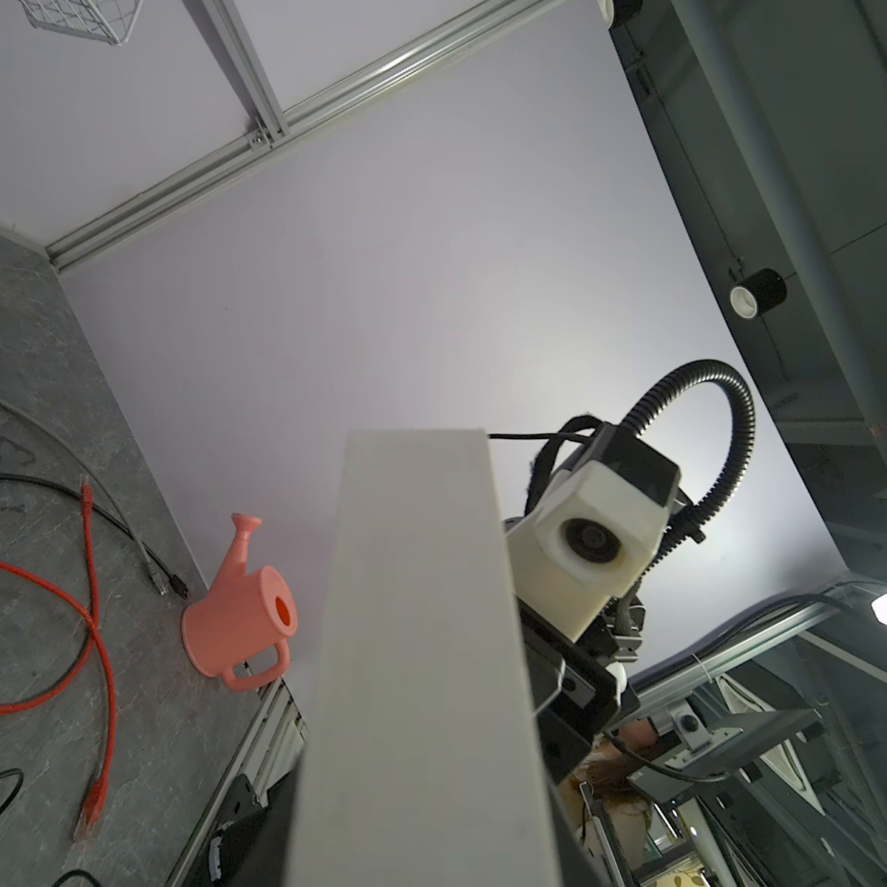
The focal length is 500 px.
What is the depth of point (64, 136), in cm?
61.9
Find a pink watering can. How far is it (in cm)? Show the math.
Position in the image: (242, 615)
Edges: (211, 587), (296, 630)
Size in pixels = √((296 - 211)² + (630 - 587)²) = 95 px
Actual size ≈ 12.4 cm
Distance from the camera = focal length × actual size / size in pixels = 500 × 12.4 / 95 = 65.3 cm
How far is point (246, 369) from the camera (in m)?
0.817
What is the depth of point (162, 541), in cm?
68.6
